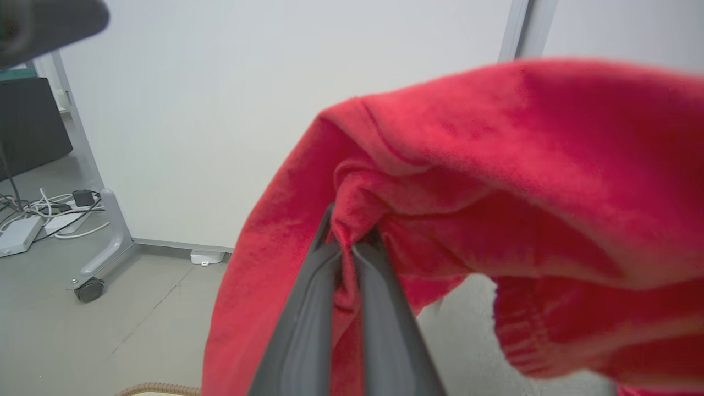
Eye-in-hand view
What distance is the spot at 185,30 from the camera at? 0.533 m
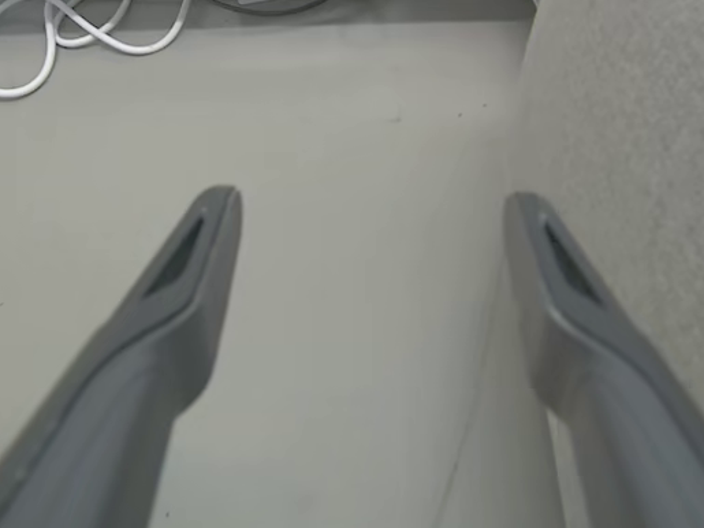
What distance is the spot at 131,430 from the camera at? 0.074 m
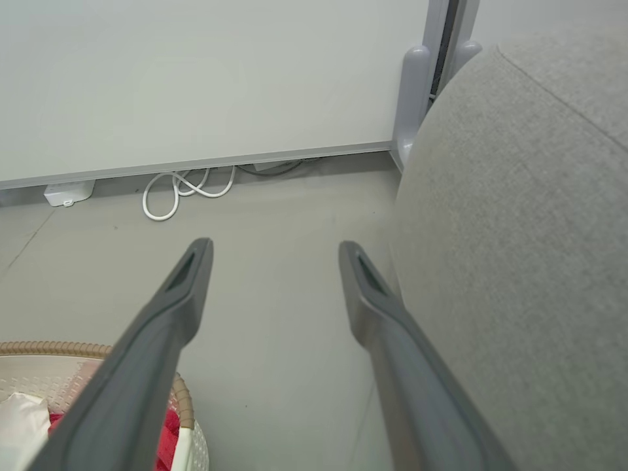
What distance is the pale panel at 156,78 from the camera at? 0.482 m
